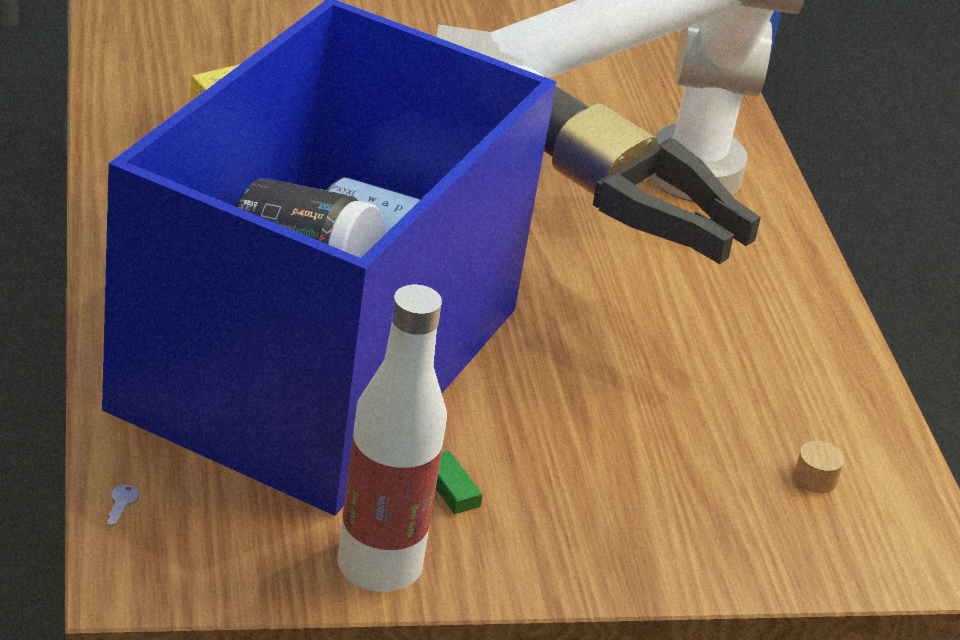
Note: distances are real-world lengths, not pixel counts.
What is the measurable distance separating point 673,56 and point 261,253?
810 mm

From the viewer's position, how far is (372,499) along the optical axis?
133.2 centimetres

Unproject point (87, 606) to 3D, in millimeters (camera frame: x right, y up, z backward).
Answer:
(-261, -190, -1333)

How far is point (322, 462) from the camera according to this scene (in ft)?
4.633

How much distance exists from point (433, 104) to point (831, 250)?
0.425m

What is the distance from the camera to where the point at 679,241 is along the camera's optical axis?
154.0cm

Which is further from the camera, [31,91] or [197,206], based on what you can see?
[31,91]

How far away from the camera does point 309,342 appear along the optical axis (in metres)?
1.359

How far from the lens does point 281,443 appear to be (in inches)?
55.95

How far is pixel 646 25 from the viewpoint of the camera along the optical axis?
1.626 m

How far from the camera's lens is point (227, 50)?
75.89 inches

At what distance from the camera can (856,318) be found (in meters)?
1.715

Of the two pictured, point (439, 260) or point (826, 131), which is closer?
point (439, 260)

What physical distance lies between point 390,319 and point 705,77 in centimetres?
50.2

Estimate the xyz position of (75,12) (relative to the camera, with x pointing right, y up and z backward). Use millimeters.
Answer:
(-392, 298, -1946)

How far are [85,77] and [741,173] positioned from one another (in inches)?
24.04

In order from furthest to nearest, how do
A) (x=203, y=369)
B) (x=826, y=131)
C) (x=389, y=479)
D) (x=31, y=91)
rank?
(x=826, y=131)
(x=31, y=91)
(x=203, y=369)
(x=389, y=479)
